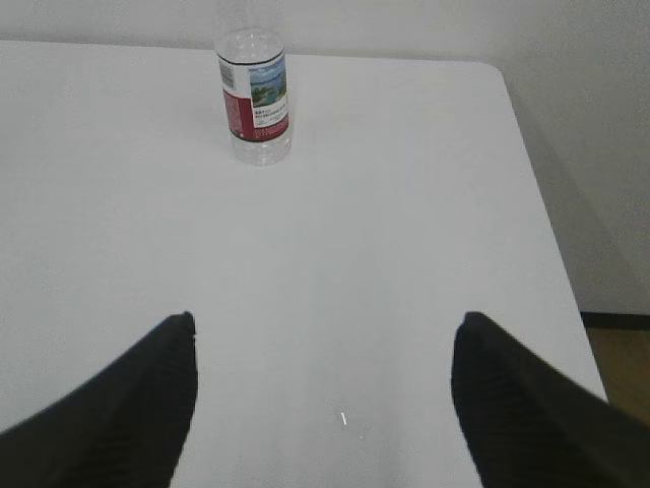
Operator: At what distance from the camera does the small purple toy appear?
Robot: No small purple toy in view, so I can't say.
